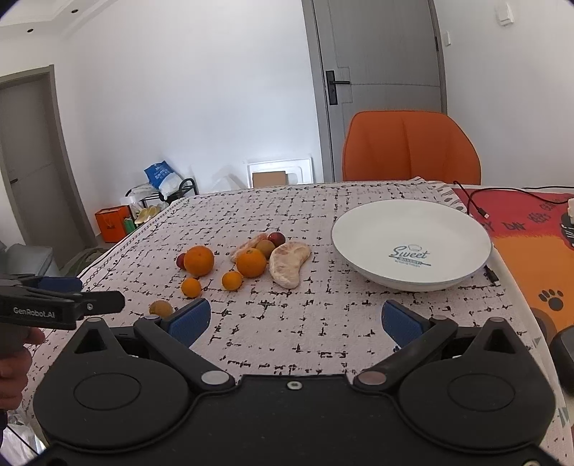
The range from the camera to pixel (x=104, y=283) is 0.36 m.
Between pixel (x=385, y=18) and pixel (x=187, y=137), the distance is 1.67 m.
Depth-wise, of pixel (x=390, y=99) and pixel (x=458, y=93), the nearer is pixel (x=458, y=93).
Relative to the camera, pixel (x=385, y=18) sits at a depth of 1.22 m.
